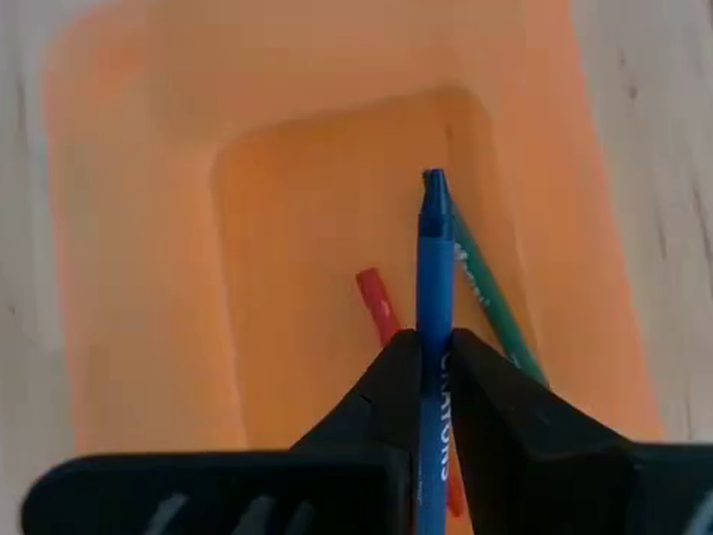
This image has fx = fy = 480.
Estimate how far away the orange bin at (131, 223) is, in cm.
18.0
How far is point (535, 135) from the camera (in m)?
0.168
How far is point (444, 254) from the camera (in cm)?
10.2
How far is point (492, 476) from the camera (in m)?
0.070
